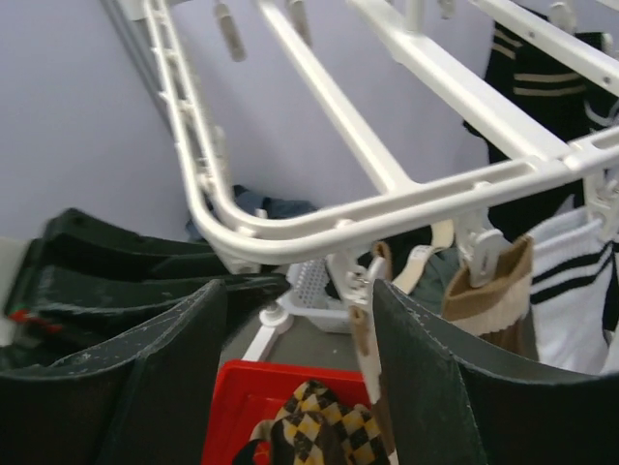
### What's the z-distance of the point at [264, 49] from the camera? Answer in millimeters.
~718 mm

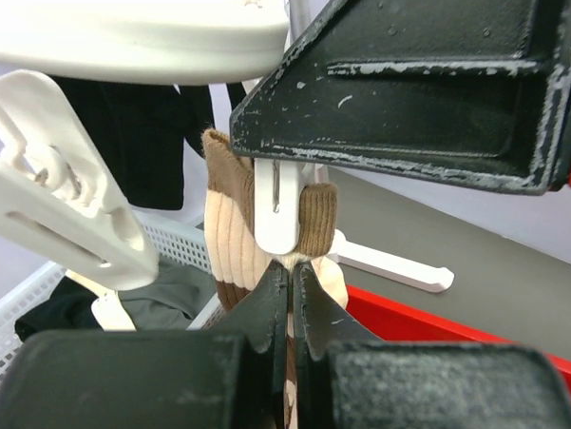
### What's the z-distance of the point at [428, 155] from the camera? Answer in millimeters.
~89 mm

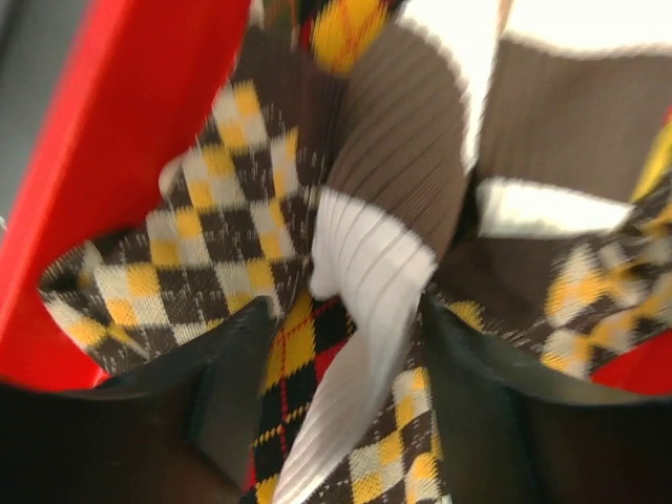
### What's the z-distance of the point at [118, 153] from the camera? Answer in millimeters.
~173 mm

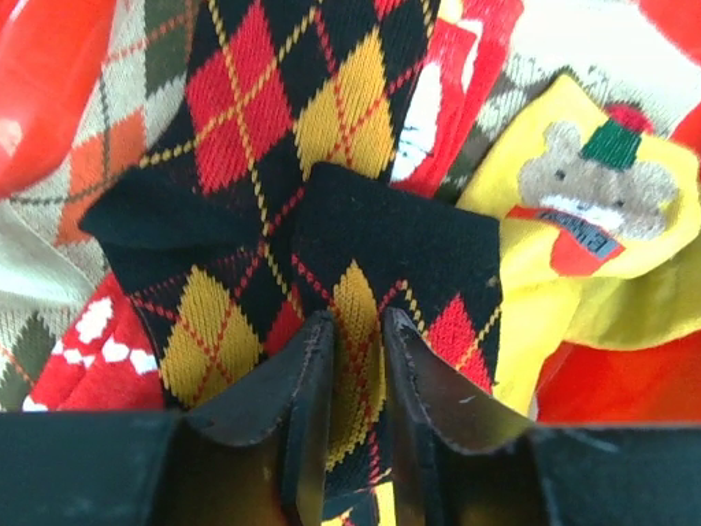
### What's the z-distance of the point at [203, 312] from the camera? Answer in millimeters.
~171 mm

